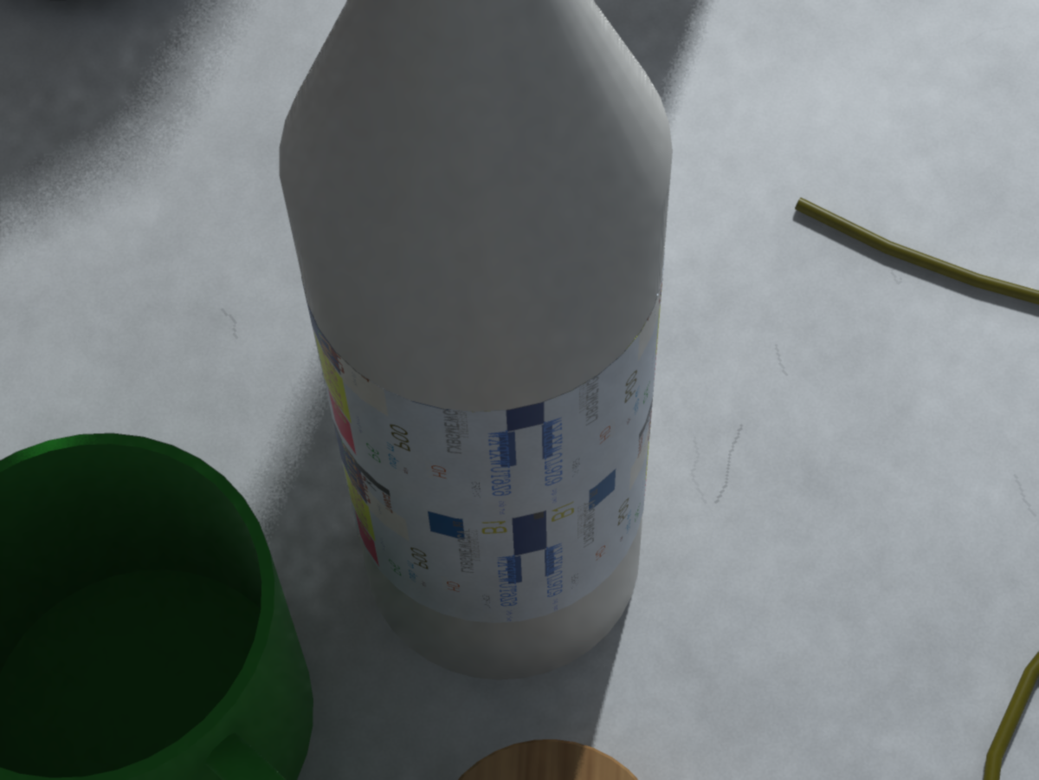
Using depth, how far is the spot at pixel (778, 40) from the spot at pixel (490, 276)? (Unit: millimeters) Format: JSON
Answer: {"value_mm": 300}
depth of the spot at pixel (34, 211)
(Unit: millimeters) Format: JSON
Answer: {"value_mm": 594}
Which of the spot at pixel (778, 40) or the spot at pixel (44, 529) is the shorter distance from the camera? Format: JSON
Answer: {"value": "spot at pixel (44, 529)"}
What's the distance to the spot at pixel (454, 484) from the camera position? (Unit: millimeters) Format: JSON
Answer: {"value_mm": 415}
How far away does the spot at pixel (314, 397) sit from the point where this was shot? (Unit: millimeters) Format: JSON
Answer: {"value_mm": 560}
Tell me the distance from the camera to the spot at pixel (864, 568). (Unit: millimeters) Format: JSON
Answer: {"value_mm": 530}
